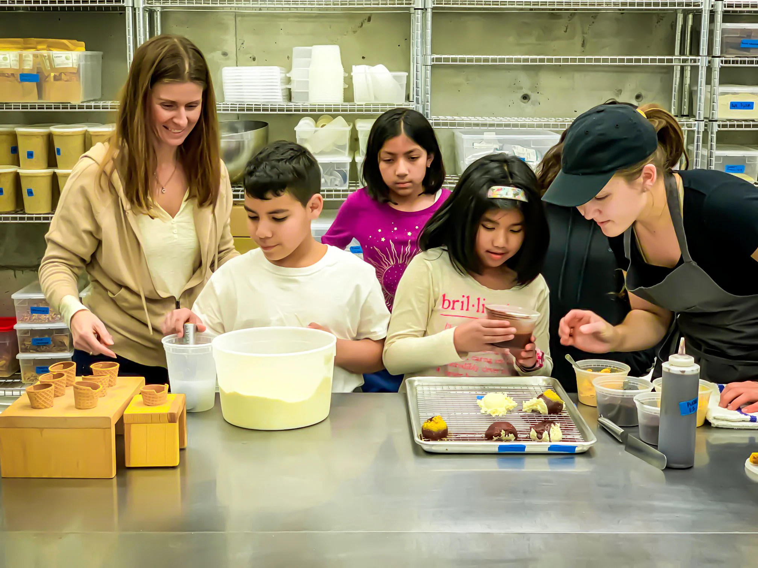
Operator: In this image, is the large white plastic bucket at x=275, y=375 narrower than 0.3 m?
[A] Yes [B] No
Robot: [A]
Operator: In this image, is the plastic squeeze bottle at x=679, y=409 narrower than 0.1 m?
[A] No [B] Yes
Robot: [B]
Operator: Say which is nearer to the lens: the large white plastic bucket at x=275, y=375 or the clear plastic storage bin at x=502, y=145.
[A] the large white plastic bucket [B] the clear plastic storage bin
Robot: [A]
Operator: I'd like the real length of the black baseball cap at x=599, y=151, please.
[A] 0.5 m [B] 0.3 m [C] 0.9 m [D] 1.7 m
Robot: [B]
Operator: Which is closer to where the photo was taken from, the black baseball cap at x=599, y=151 or the stainless steel mixing bowl at x=241, y=144?
[A] the black baseball cap [B] the stainless steel mixing bowl
Robot: [A]
Operator: How far off is the clear plastic storage bin at x=502, y=145 from the stainless steel mixing bowl at x=241, y=144?
[A] 0.5 m [B] 1.8 m [C] 0.2 m [D] 0.9 m
Robot: [D]
